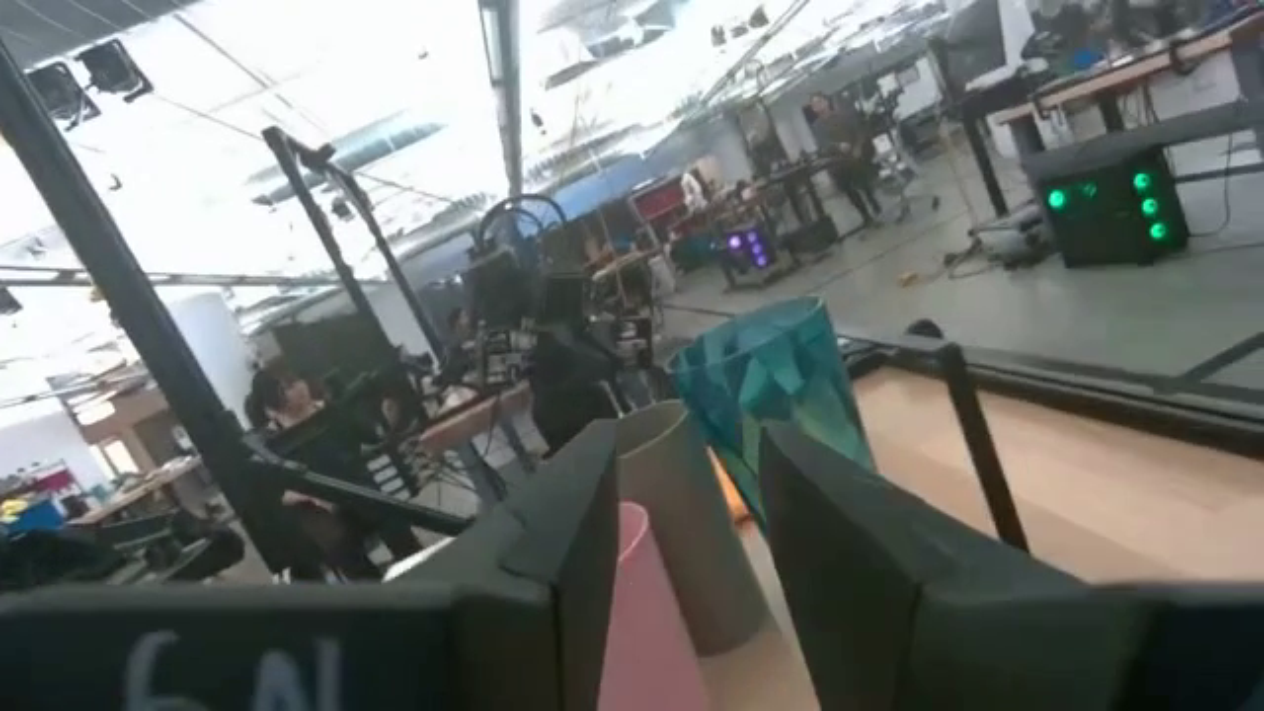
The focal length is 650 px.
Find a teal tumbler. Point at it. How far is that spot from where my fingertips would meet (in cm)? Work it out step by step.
Where the fingertips would meet: at (693, 465), depth ≈ 10.9 cm
Teal tumbler: at (757, 374), depth ≈ 30.1 cm
Ahead = object depth - fingertip depth = 30.1 - 10.9 = 19.2 cm
Right of the fingertips ≈ 4.9 cm
Down from the fingertips ≈ -1.0 cm
Total distance = √(ahead² + right² + down²) = √(19.2² + 4.9² + (-1.0)²) = 19.8 cm
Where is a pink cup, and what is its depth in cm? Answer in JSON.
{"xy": [652, 674], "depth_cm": 28.6}
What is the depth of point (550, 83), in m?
4.518
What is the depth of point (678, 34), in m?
4.541
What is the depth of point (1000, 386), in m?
0.585
